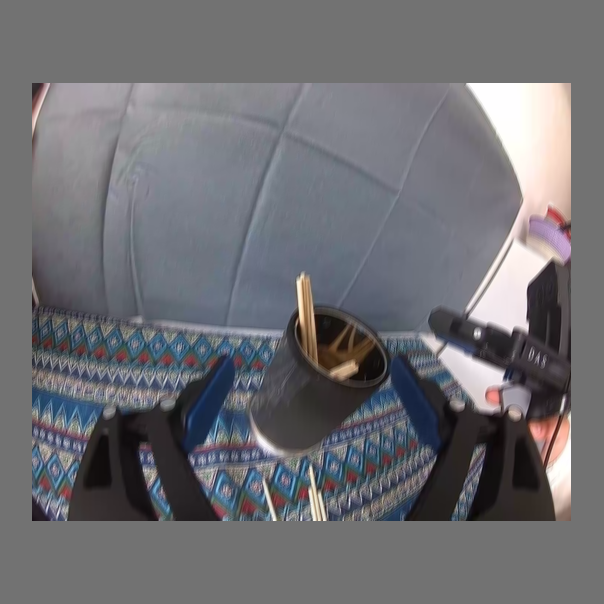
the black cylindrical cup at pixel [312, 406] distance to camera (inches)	6
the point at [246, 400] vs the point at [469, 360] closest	point at [246, 400]
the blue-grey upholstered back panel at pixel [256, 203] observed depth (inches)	9
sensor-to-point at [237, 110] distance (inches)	6
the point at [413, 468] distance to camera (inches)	9
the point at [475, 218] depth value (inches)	14
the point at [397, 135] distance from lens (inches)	8
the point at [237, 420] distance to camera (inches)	9
